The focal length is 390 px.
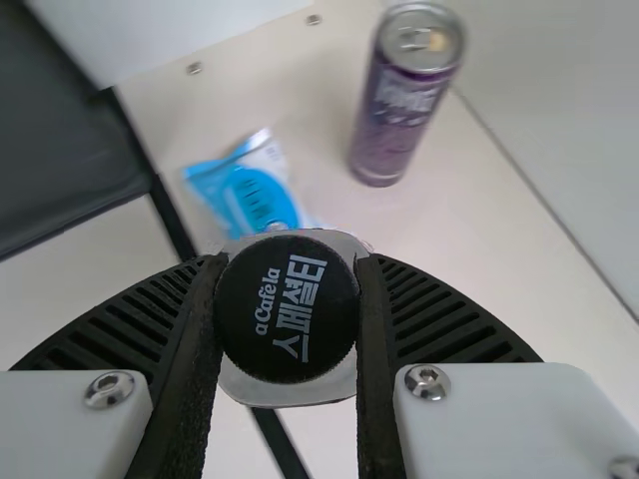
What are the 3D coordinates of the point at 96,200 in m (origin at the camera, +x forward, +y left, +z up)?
(0.339, 0.195, 0.034)

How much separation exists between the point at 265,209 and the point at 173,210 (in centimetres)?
10.9

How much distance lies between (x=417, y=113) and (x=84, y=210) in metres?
0.288

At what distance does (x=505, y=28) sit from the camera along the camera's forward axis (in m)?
0.324

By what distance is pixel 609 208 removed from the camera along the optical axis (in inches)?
12.52

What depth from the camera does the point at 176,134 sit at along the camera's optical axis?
37.9cm

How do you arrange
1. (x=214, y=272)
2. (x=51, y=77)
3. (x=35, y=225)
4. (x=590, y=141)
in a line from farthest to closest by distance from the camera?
(x=35, y=225) > (x=590, y=141) > (x=51, y=77) > (x=214, y=272)

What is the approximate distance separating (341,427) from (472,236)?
20.1cm

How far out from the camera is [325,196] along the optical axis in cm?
36.5

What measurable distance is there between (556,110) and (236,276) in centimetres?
32.9

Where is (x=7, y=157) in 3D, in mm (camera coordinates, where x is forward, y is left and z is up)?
(258, 208, 54)

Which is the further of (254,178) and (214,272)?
(254,178)

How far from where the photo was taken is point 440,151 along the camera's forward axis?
0.384 metres

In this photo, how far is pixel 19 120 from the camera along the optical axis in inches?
9.42

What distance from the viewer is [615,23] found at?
9.97 inches

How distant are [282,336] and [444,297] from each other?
0.040 meters

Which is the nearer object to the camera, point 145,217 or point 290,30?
point 145,217

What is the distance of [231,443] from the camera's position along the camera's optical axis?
11.67 inches

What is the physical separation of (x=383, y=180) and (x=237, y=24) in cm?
23.1

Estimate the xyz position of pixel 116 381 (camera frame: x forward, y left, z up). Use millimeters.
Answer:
(63, 33, -23)

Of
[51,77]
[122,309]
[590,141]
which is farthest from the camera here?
[590,141]

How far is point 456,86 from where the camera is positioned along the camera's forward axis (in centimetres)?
40.6
